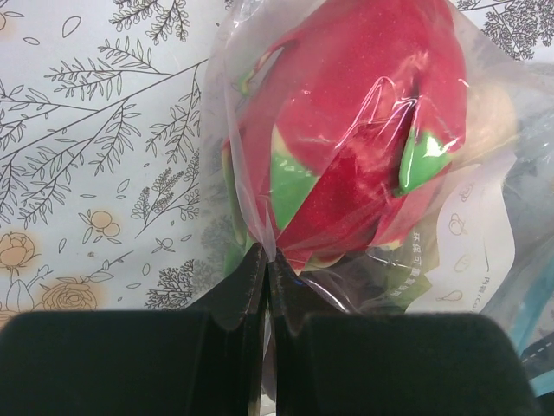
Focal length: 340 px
camera to the spot at pixel x=297, y=226 longer than camera to the spot at pixel x=62, y=341? Answer yes or no. -> Yes
What's the distance to the spot at pixel x=86, y=163 from the camera position (millimetres)? -> 170 millimeters
What's the z-distance of the spot at pixel x=392, y=223 from the camera (millimetres)? -> 137 millimeters
Where along the depth axis is the spot at pixel x=37, y=40, counting from the camera (millimetres)? -> 150 millimeters
Who's farther from the camera here, the spot at pixel x=429, y=65 or the spot at pixel x=72, y=174? -> The spot at pixel x=72, y=174
